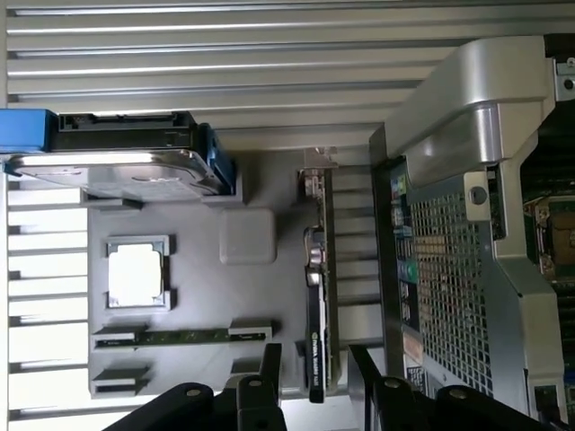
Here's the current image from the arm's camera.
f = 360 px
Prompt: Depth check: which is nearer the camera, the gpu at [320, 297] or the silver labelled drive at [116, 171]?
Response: the silver labelled drive

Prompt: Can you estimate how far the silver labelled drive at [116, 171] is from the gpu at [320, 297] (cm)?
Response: 14.7 cm

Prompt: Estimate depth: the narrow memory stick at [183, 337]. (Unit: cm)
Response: 29.0 cm

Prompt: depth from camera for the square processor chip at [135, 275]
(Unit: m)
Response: 0.293 m

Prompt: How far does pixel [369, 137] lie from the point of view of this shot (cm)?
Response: 32.8 cm

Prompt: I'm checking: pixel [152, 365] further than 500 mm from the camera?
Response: no

